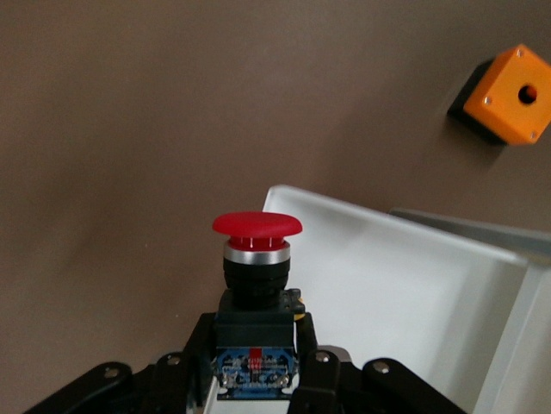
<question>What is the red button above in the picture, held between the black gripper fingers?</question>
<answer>It is above a small blue circuit board seen between the gripper fingers.</answer>
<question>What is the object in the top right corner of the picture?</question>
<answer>It is an orange and black box with a round hole in its face.</answer>
<question>what is distance of pixel column 309, row 122 to the camera
Roughly is fine.</question>
<answer>40 centimeters</answer>
<question>What distance is pixel column 244, row 272 from the camera at? Roughly is fine.</question>
<answer>14 centimeters</answer>
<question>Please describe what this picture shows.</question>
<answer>A black robot gripper holds a red mushroom-shaped push button over a brown surface, with a white tray and an orange and black box nearby.</answer>
